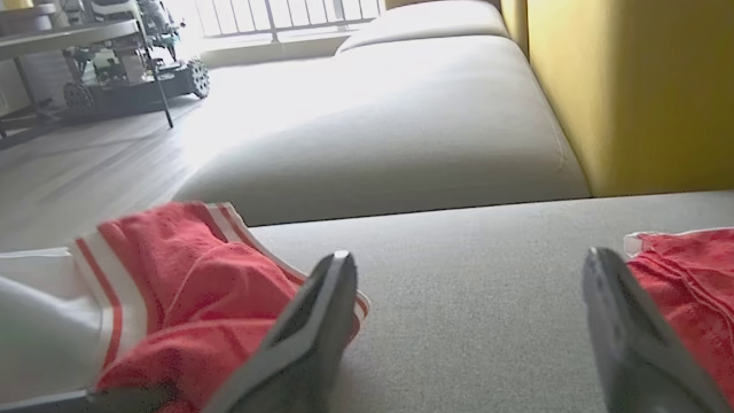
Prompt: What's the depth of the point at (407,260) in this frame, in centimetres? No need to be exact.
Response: 43

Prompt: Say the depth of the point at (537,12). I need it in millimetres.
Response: 1295

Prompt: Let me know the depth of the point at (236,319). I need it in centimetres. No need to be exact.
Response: 27

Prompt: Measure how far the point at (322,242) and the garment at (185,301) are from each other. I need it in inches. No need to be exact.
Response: 9

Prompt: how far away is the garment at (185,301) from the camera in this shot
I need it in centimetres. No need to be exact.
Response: 27

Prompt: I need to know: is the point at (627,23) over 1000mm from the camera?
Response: Nope.

